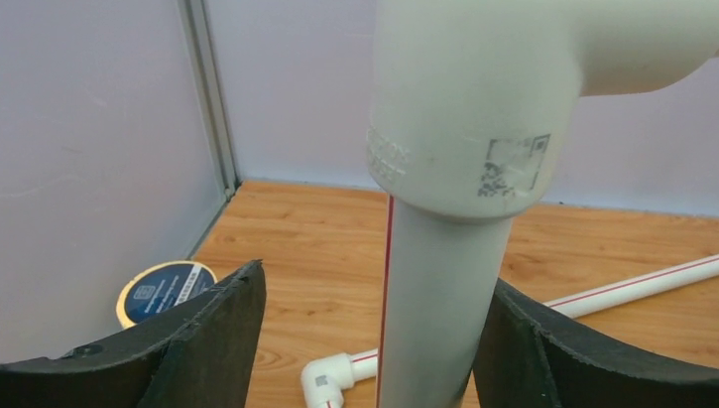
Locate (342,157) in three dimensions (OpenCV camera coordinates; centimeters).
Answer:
(-2.8, -7.6, 71.4)

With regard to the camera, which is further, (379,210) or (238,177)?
(238,177)

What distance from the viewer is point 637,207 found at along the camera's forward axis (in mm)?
680

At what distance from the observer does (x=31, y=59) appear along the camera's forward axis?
0.374 meters

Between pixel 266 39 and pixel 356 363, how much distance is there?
0.466 metres

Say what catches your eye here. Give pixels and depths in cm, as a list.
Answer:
- upright pipe (435, 316): 8.6 cm
- elbow fitting (495, 77): 5.5 cm

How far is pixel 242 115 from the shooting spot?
70.0cm

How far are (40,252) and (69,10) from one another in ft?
0.748

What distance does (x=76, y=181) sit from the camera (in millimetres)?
432

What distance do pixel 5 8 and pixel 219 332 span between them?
39.6 centimetres

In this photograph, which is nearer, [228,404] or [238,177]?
[228,404]

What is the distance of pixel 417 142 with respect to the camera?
0.206ft

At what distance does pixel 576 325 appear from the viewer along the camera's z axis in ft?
0.309

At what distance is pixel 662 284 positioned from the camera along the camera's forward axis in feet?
1.660

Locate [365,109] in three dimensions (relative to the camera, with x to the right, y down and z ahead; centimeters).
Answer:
(0.9, -14.4, 66.2)

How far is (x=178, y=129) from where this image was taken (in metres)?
0.609

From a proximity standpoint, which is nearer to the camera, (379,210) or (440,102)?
(440,102)

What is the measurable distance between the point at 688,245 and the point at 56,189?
78.0 cm
